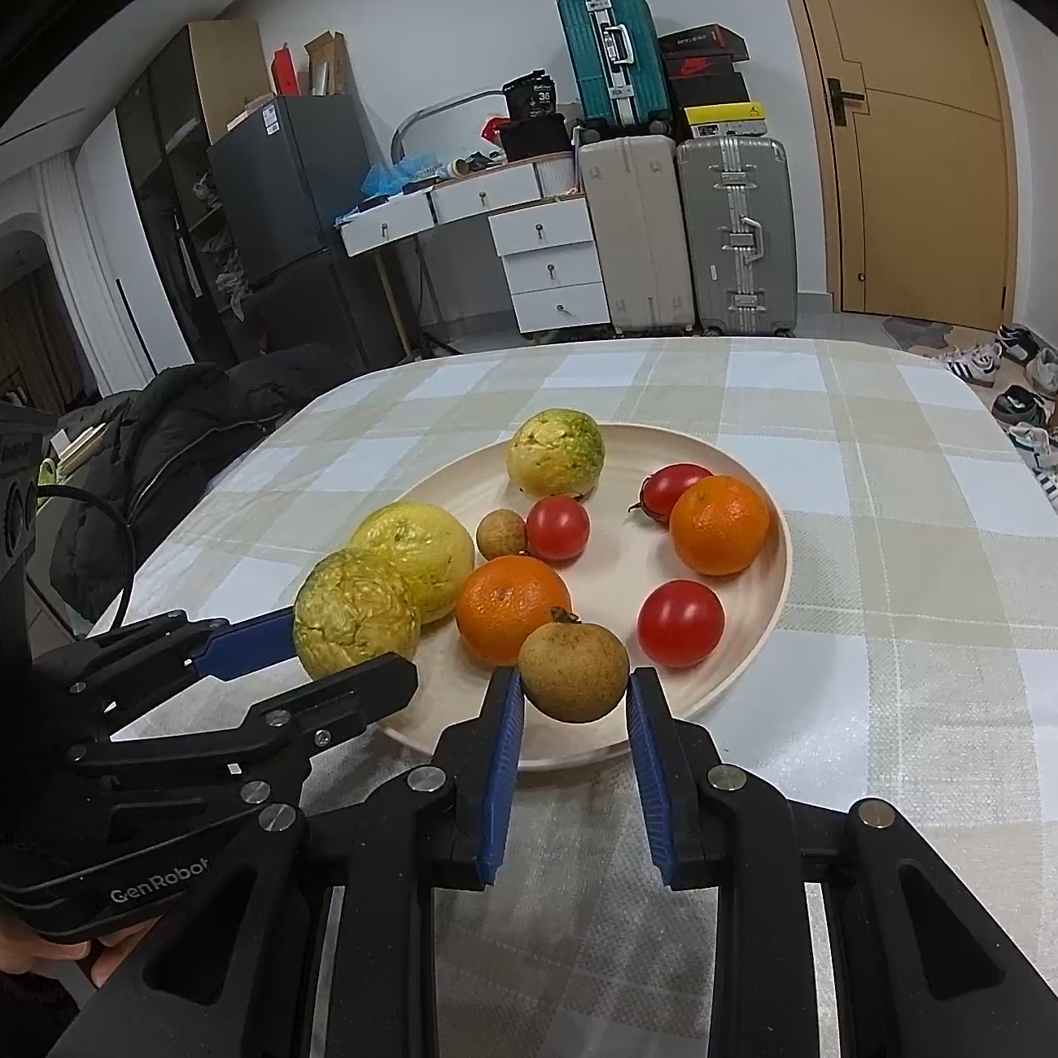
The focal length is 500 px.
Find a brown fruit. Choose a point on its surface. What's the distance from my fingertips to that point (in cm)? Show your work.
Where the fingertips would meet: pixel (577, 701), depth ≈ 12.9 cm
Brown fruit: pixel (574, 666), depth ≈ 11.4 cm
Forward = object depth - fingertip depth = 11.4 - 12.9 = -1.5 cm
Right of the fingertips ≈ -0.1 cm
Down from the fingertips ≈ -1.3 cm
Straight-line distance = √(forward² + right² + down²) = √((-1.5)² + (-0.1)² + (-1.3)²) = 2.0 cm
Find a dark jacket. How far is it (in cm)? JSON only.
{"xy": [194, 417], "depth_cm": 62.2}
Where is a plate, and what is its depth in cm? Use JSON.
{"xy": [628, 556], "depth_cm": 22.4}
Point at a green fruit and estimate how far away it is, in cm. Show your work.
Location: (556, 449)
Opposite edges: (507, 453), (604, 453)
Span in the image = 604 - 507 = 97 px
Physical span ≈ 4.8 cm
Depth = focal length × physical span / span in the image = 500 × 4.8 / 97 = 24.7 cm
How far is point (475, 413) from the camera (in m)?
0.384
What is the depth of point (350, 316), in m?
1.749
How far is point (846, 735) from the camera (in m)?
0.145
